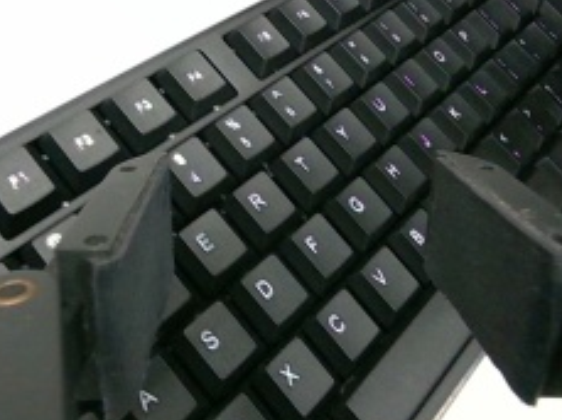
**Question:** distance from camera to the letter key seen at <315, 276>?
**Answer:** approx. 14 centimetres

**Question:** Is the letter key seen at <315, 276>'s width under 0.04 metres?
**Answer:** yes

